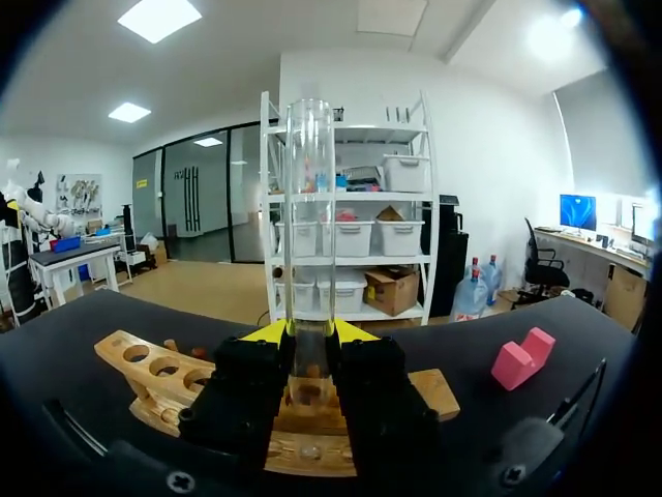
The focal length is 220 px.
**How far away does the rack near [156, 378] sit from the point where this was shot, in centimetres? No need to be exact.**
8cm or so.

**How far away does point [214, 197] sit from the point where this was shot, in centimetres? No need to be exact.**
319cm or so.

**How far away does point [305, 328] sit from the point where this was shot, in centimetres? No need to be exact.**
10cm or so.

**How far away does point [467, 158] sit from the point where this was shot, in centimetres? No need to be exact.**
157cm or so.

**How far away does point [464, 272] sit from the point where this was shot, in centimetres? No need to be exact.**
147cm or so.

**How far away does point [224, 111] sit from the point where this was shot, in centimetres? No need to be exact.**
283cm or so.

